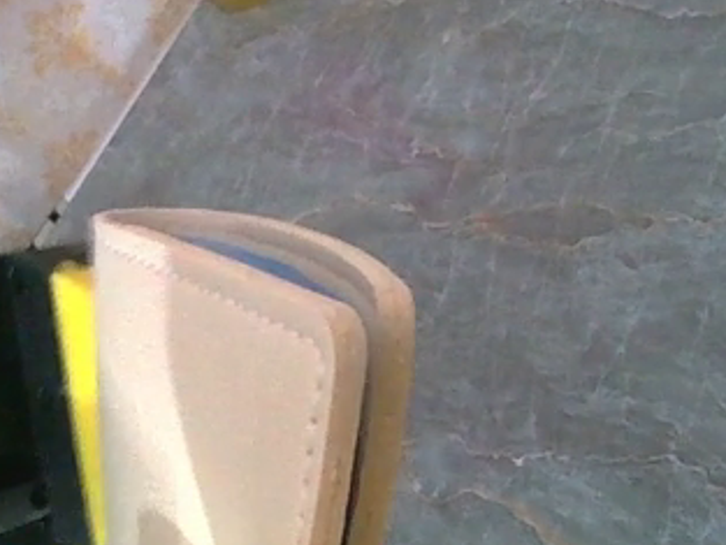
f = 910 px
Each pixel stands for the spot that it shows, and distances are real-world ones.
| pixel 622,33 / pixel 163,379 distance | 28 cm |
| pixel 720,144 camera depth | 30 cm |
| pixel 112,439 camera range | 13 cm |
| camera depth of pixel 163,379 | 11 cm |
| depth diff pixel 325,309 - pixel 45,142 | -59 cm |
